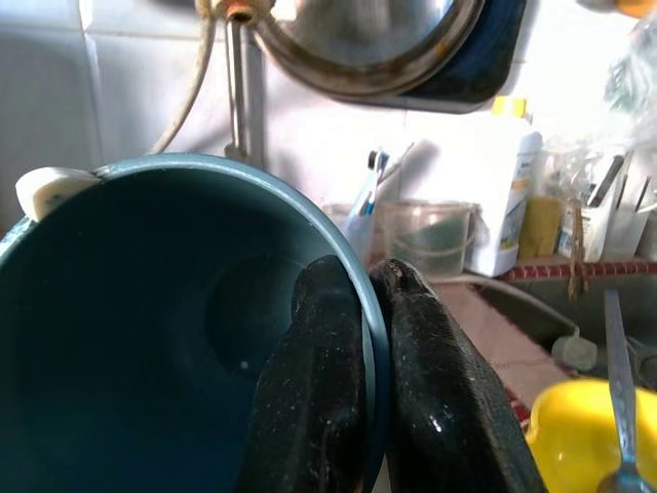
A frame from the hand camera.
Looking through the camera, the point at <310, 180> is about 55 centimetres away.
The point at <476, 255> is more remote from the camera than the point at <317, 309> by 47 centimetres.
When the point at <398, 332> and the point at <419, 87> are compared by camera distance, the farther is the point at <419, 87>.
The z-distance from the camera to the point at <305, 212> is 8 centimetres.
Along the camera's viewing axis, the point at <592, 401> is 24 centimetres out.
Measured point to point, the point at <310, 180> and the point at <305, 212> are 48 centimetres apart.
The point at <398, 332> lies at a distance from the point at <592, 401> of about 24 centimetres.
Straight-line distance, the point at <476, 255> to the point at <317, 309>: 51 centimetres.
